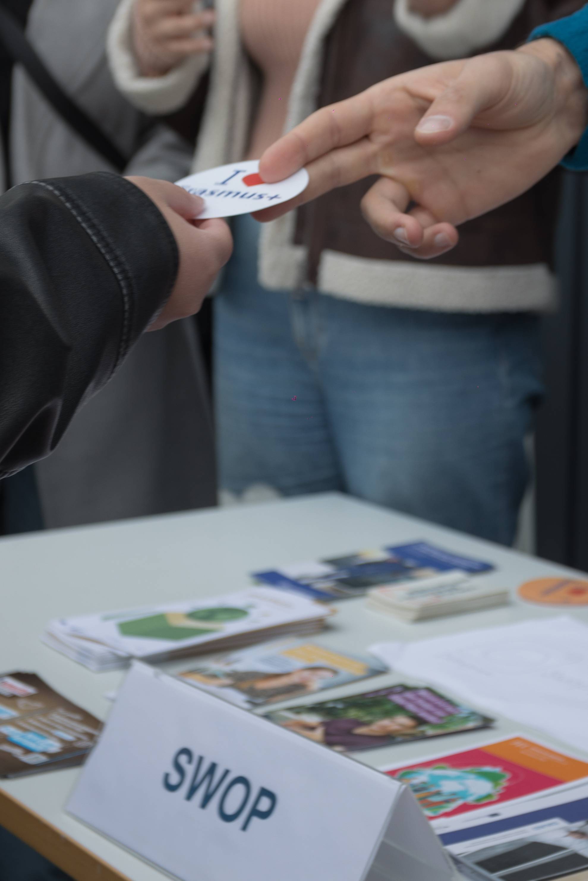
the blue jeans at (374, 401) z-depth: 2.01 m.
